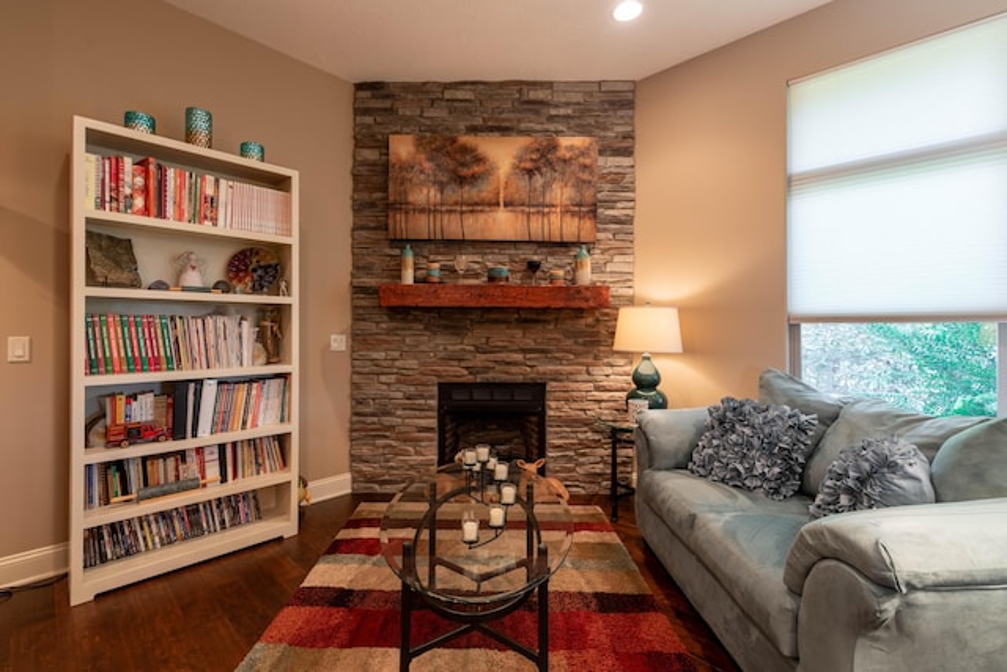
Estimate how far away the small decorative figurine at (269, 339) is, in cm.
272.5
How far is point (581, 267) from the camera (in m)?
3.18
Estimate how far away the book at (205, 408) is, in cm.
239.3
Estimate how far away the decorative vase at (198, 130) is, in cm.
236.3
